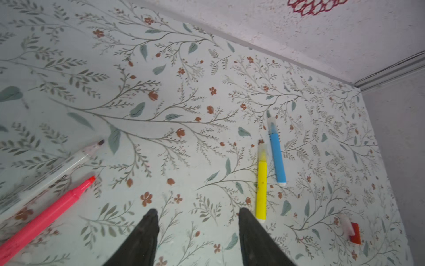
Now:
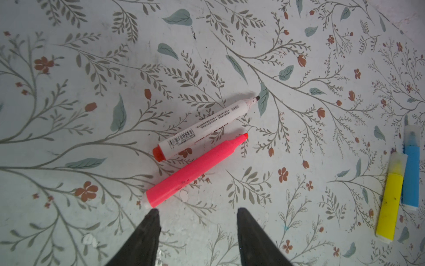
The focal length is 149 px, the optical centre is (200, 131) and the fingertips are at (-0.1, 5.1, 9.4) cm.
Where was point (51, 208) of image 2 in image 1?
out of view
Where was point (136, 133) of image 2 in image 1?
out of view
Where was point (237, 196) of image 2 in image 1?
[94, 236]
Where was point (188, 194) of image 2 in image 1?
[32, 254]
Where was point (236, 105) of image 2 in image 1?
[72, 157]
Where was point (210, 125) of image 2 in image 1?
[40, 184]
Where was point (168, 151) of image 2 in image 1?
out of view
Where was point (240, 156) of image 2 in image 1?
[93, 198]
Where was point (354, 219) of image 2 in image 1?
[231, 212]
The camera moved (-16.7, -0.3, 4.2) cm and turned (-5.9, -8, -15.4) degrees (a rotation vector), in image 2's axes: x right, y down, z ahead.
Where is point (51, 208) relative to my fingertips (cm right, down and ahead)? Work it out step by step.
Same point in image 1: out of view, so can't triangulate
Depth ≈ 12.0 cm
Right of the camera ≈ -12.0 cm
Down from the camera ≈ 5.9 cm
Offset = (right, down, depth) − fingertips = (-12.0, 5.9, 12.0) − (-0.1, 5.1, 9.4) = (-11.9, 0.8, 2.6) cm
Is that point where the fingertips would close? no
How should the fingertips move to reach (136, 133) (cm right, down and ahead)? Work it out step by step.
Same point in image 1: out of view, so can't triangulate
Depth ≈ 14.2 cm
Right of the camera = (x − centre x) × depth ÷ focal length = (136 − 200) × 14.2 ÷ 149 = -6.1 cm
Down from the camera = (y − centre y) × depth ÷ focal length = (133 − 131) × 14.2 ÷ 149 = 0.2 cm
Offset = (right, down, depth) − fingertips = (-6.1, 0.2, 14.2) − (-0.1, 5.1, 9.4) = (-6.0, -4.9, 4.8) cm
Is that point where the fingertips would close? no
